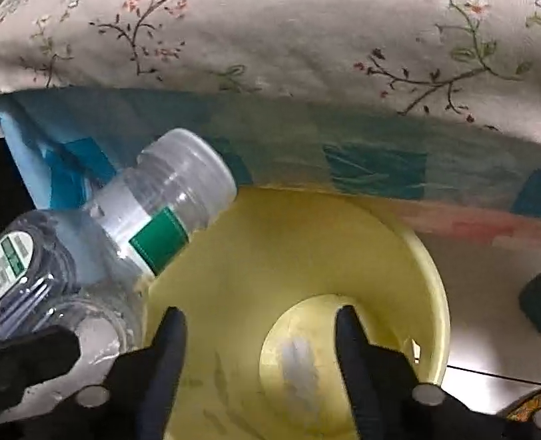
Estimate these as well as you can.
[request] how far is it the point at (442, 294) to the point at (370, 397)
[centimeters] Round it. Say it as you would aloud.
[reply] Seventeen centimetres
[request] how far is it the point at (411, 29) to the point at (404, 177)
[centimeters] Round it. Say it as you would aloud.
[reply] Eleven centimetres
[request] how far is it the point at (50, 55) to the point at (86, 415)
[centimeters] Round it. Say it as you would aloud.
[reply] Nineteen centimetres
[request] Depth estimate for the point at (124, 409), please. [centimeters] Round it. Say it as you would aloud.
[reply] Seven centimetres
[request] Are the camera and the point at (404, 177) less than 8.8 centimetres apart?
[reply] No
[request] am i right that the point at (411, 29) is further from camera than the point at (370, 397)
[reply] Yes
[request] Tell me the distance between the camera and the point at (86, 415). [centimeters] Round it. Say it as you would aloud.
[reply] Seven centimetres
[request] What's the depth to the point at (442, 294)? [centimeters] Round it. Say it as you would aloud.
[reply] Twenty-three centimetres
